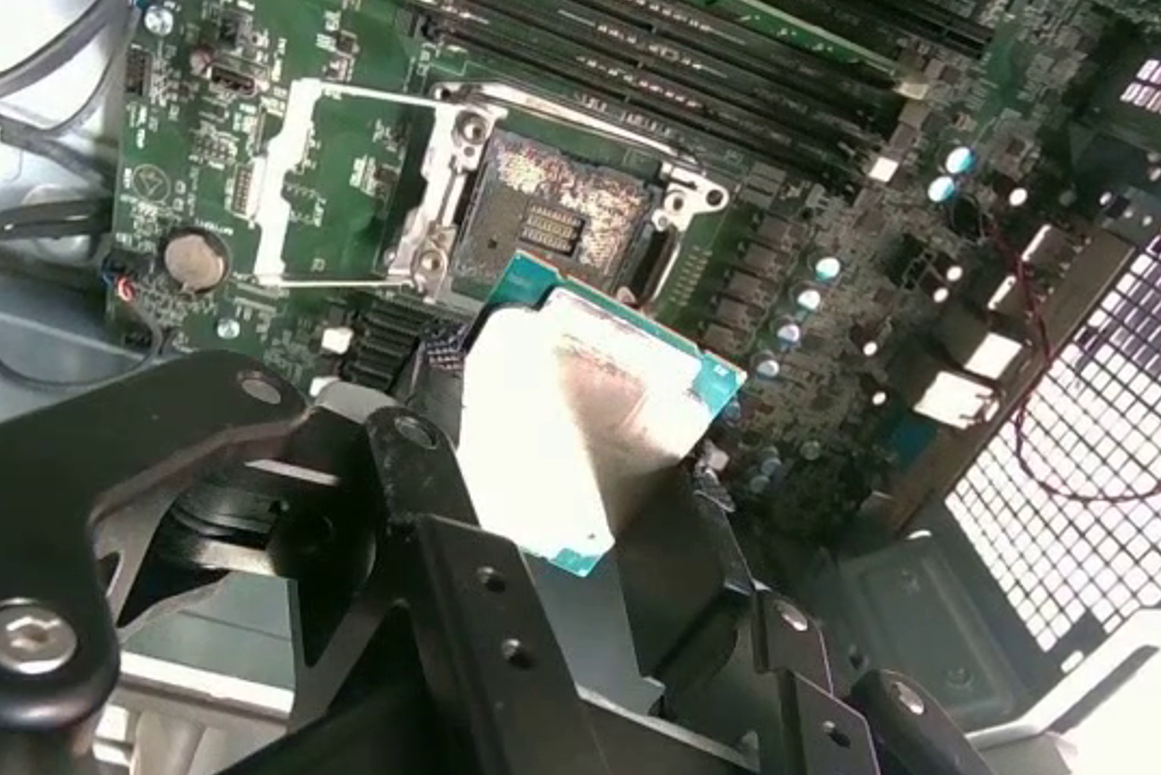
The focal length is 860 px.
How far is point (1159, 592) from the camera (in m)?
0.22
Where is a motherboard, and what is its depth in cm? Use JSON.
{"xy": [790, 167], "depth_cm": 27.6}
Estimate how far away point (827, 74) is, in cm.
25.7
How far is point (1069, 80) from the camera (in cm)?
25.9
